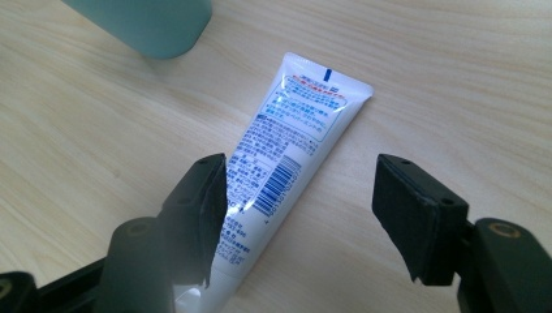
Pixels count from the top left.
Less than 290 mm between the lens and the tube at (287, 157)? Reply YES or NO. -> YES.
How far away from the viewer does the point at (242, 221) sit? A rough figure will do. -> I'd estimate 138 mm.
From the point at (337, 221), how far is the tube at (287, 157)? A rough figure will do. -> That's roughly 48 mm.
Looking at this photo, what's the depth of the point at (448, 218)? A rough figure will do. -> Roughly 66 mm.
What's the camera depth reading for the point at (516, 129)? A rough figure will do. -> About 151 mm.
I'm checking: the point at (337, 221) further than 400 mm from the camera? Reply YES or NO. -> NO.
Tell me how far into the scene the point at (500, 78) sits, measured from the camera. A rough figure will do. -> Somewhere near 158 mm.
